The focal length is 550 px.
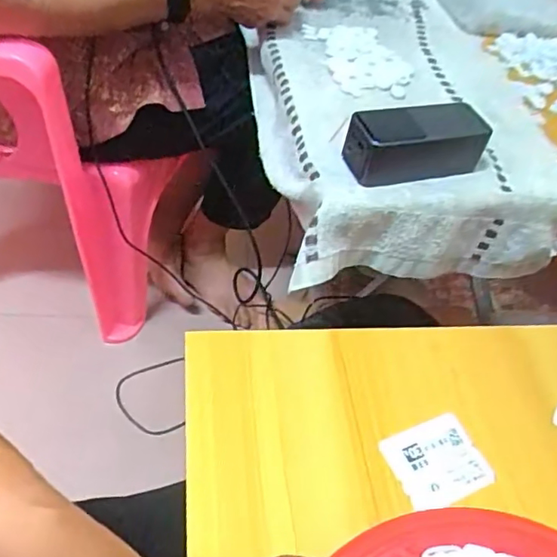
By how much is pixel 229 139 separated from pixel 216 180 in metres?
0.098

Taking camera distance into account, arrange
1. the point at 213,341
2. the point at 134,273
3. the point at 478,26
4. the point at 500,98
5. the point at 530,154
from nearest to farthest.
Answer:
the point at 213,341
the point at 530,154
the point at 500,98
the point at 478,26
the point at 134,273

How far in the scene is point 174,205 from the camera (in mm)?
923

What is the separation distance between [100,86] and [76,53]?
0.045 m

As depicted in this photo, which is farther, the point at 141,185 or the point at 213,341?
the point at 141,185

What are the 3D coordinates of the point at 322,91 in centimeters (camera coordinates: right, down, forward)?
(4.7, -20.0, 59.1)

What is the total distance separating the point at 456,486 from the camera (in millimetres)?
332

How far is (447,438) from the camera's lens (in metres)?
0.352

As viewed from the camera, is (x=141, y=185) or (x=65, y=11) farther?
(x=141, y=185)

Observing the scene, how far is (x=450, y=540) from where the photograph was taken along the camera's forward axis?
0.294m

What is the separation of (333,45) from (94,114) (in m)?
0.307

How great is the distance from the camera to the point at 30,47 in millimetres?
578

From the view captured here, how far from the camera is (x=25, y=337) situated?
0.939m

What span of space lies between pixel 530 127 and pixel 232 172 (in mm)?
419

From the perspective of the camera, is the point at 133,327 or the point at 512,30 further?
the point at 133,327

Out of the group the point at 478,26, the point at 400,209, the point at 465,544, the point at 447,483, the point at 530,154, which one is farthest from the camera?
the point at 478,26

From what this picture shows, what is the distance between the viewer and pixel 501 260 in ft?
1.820

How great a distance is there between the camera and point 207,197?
897mm

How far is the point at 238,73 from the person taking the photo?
0.713 meters

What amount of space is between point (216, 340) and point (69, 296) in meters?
0.640

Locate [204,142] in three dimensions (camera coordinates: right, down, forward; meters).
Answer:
(-0.102, -0.190, 0.769)

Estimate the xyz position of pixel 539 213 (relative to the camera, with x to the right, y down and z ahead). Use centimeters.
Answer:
(24.7, -6.2, 52.4)

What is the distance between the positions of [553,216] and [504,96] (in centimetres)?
17.5
